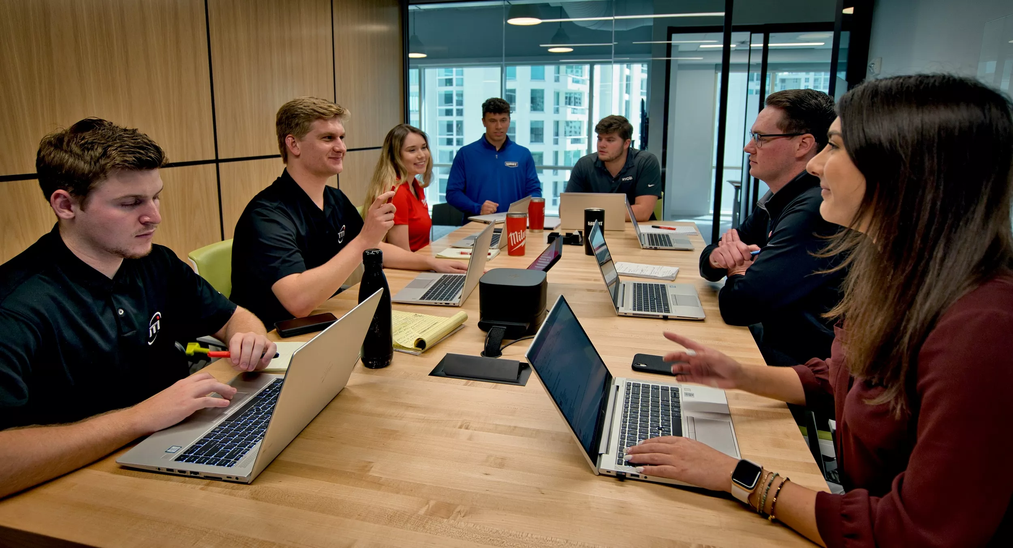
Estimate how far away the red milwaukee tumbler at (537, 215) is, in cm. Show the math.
Edges: (537, 197), (535, 230)
True size ≈ 19.4 cm
Size in the image = √((537 - 535)² + (230 - 197)²) = 33 px
Focal length ≈ 620 px
Distance = focal length × true size / size in the image = 620 × 19.4 / 33 = 364.5 cm
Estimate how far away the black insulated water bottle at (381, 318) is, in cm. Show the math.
Edges: (370, 248), (379, 368)
True size ≈ 29.3 cm
Size in the image = √((379 - 370)² + (368 - 248)²) = 120 px
Distance = focal length × true size / size in the image = 620 × 29.3 / 120 = 151.4 cm
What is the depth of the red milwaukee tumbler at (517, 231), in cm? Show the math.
Edges: (516, 212), (516, 255)
True size ≈ 20.6 cm
Size in the image = 255 - 212 = 43 px
Distance = focal length × true size / size in the image = 620 × 20.6 / 43 = 297.0 cm
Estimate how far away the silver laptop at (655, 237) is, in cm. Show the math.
Edges: (626, 206), (693, 249)
True size ≈ 41.9 cm
Size in the image = √((693 - 626)² + (249 - 206)²) = 80 px
Distance = focal length × true size / size in the image = 620 × 41.9 / 80 = 324.7 cm
